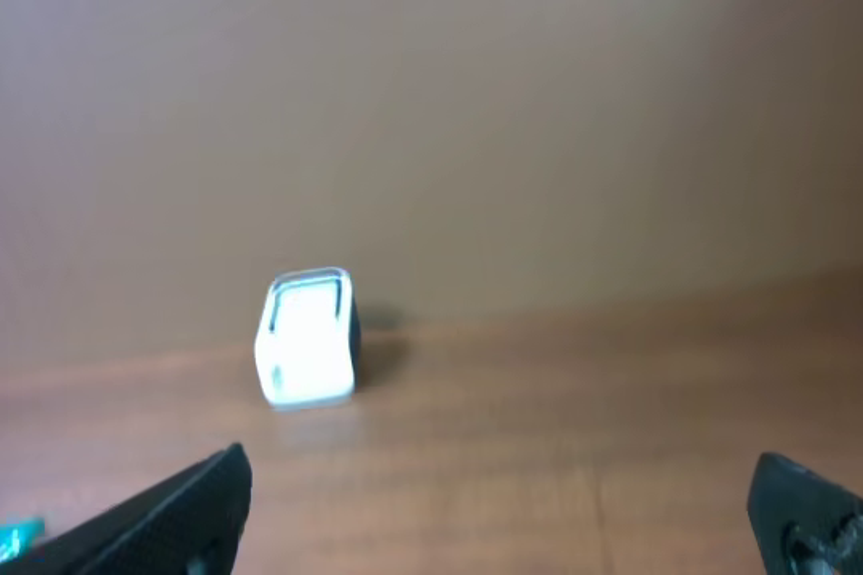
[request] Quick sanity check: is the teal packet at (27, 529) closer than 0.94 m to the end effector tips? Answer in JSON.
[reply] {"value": true}
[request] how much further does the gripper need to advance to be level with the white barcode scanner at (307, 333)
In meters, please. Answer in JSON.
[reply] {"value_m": 0.363}
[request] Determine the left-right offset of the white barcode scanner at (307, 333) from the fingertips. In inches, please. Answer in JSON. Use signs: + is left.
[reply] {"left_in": 7.4}
